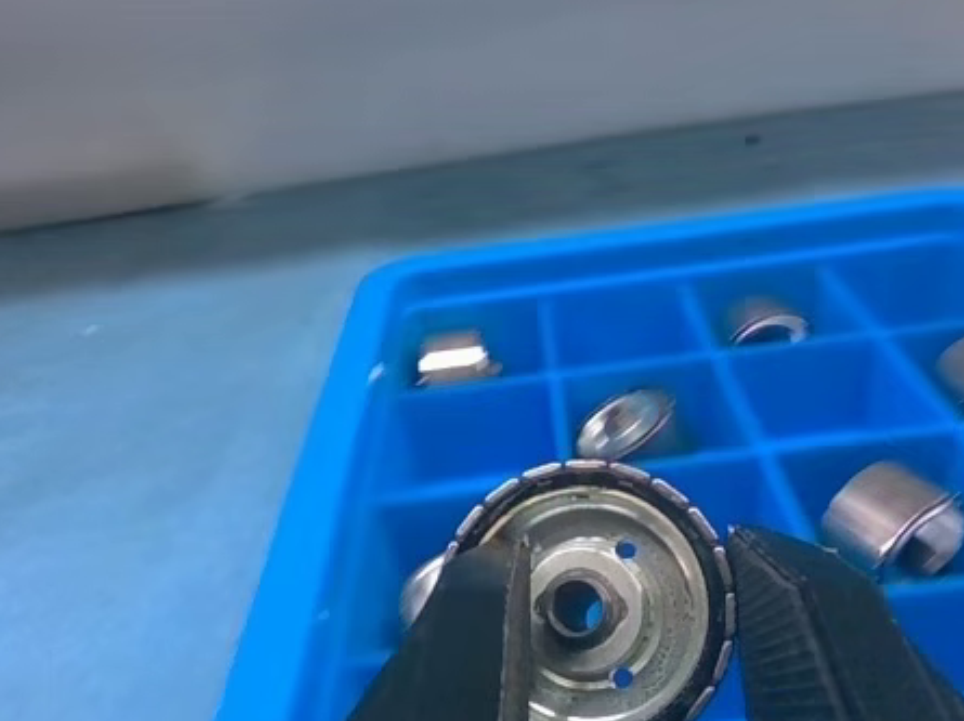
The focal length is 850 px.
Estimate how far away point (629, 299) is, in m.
0.311
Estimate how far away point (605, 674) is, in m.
0.105
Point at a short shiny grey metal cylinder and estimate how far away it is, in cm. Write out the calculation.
Position in the image: (891, 518)
Edge pixels: (839, 493), (954, 555)
Size in pixels = sqrt((954 - 839)**2 + (555 - 493)**2) = 131 px
Real size ~ 3.1 cm
Depth = focal length * real size / size in pixels = 850 * 3.1 / 131 = 20.1 cm
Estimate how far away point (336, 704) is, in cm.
15.9
